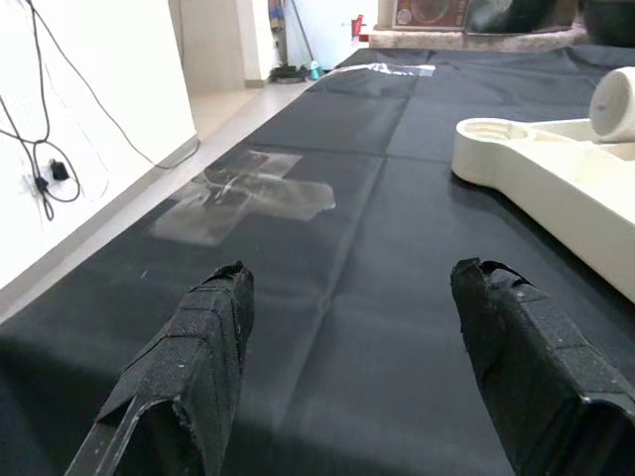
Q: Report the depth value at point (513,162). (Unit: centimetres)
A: Approximately 27.7 centimetres.
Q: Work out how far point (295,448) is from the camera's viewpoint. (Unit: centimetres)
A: Approximately 14.3 centimetres.
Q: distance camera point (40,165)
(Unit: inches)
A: Approximately 53.7 inches.
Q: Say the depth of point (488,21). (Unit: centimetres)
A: Approximately 101.7 centimetres.
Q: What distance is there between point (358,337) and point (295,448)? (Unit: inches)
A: Approximately 2.2 inches.
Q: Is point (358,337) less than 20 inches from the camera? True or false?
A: True.
